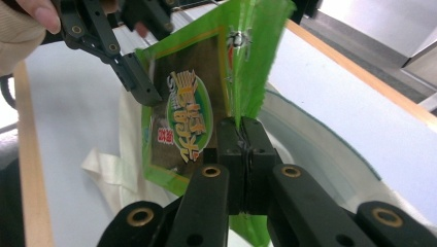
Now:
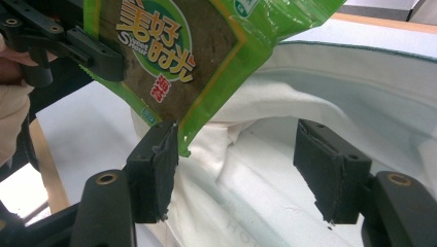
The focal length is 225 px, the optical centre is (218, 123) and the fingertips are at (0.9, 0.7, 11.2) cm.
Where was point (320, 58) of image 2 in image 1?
[291, 115]
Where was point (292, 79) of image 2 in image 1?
[267, 119]
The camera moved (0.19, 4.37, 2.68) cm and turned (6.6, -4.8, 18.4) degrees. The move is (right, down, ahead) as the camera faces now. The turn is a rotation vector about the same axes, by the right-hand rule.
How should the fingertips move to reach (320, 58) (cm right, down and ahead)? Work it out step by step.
Same point in image 1: (291, 115)
Lens distortion: small
Corrected for the turn = (291, 115) rotated by (-6.6, 4.8, -18.4) degrees = (310, 114)
Parallax in y = 114 - 58 = 56 px
Pixels from centre = 114 - 123 = -9 px
Depth = (focal length * move down - pixels from centre * move ahead) / parallax = (225 * 4.37 - (-9) * 2.68) / 56 = (983.25 - (-24.12)) / 56 = 1007.37 / 56 = 18.0 cm
Right of the camera = (x - centre x) * depth / focal length = (320 - 218) * 18.0 / 225 = 8.2 cm
Down from the camera = (y - centre y) * depth / focal length = (58 - 123) * 18.0 / 225 = -5.2 cm
Offset = (right, down, depth) - fingertips = (8.2, -5.2, 18.0) - (0.9, 0.7, 11.2) = (7.3, -5.9, 6.8) cm
If I closed now, would that point be between the fingertips? no
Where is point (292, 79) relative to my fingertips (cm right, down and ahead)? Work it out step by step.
Same point in image 1: (267, 119)
Lens distortion: small
Corrected for the turn = (267, 119) rotated by (-6.6, 4.8, -18.4) degrees = (287, 126)
Parallax in y = 126 - 79 = 47 px
Pixels from centre = 126 - 123 = 3 px
Depth = (focal length * move down - pixels from centre * move ahead) / parallax = (225 * 4.37 - 3 * 2.68) / 47 = (983.25 - 8.04) / 47 = 975.21 / 47 = 20.7 cm
Right of the camera = (x - centre x) * depth / focal length = (292 - 218) * 20.7 / 225 = 6.8 cm
Down from the camera = (y - centre y) * depth / focal length = (79 - 123) * 20.7 / 225 = -4.0 cm
Offset = (right, down, depth) - fingertips = (6.8, -4.0, 20.7) - (0.9, 0.7, 11.2) = (5.9, -4.7, 9.5) cm
If I closed now, would that point be between the fingertips? no
